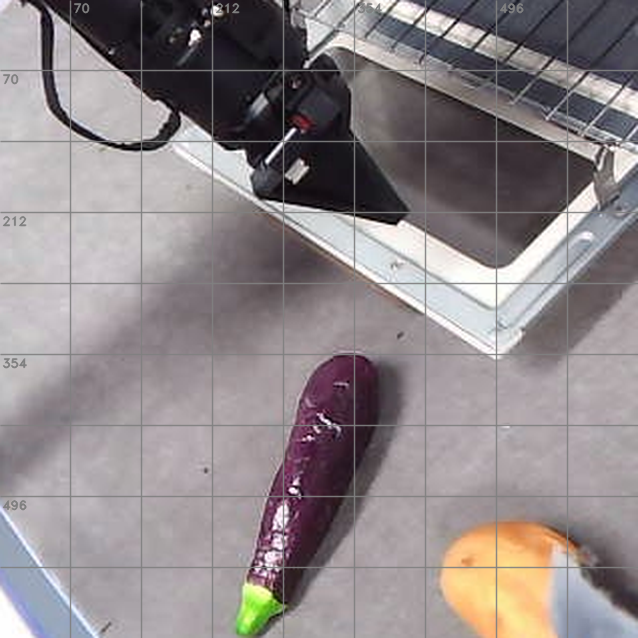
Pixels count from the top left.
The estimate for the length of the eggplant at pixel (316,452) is 16.4 cm.
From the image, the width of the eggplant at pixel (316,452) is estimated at 4.0 cm.
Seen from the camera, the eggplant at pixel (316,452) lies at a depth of 49.2 cm.
